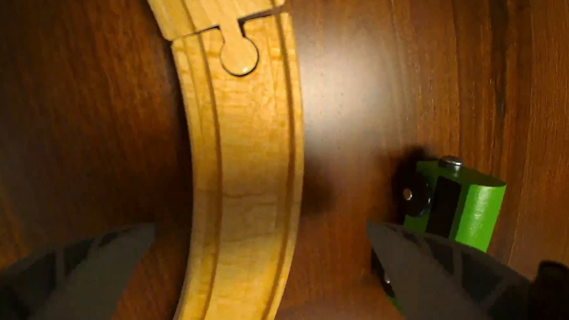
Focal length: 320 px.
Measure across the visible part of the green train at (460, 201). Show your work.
Physical size ≈ 4.1 cm
Opposite edges: (398, 182), (498, 213)
Size in the image = √((498 - 398)² + (213 - 182)²) = 105 px
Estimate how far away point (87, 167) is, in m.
0.108
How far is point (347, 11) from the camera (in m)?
0.117
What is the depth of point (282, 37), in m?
0.102
